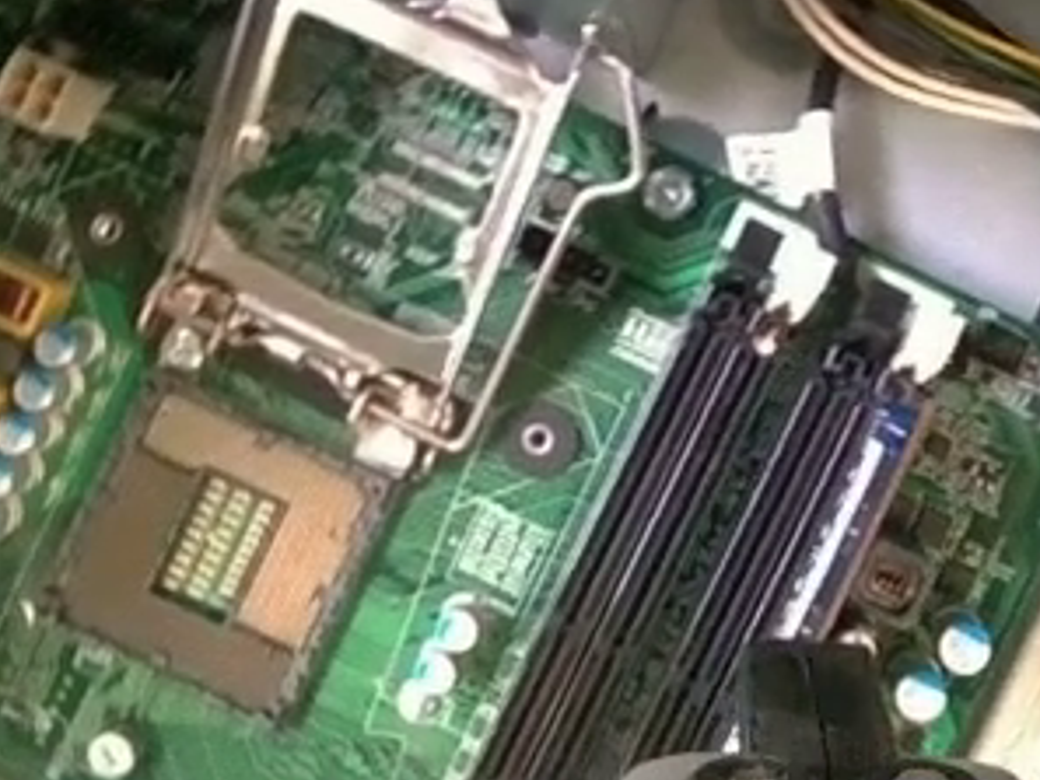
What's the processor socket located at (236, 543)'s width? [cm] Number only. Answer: 4.0
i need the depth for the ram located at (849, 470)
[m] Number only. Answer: 0.210
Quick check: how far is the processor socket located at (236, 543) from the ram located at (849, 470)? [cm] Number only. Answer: 9.6
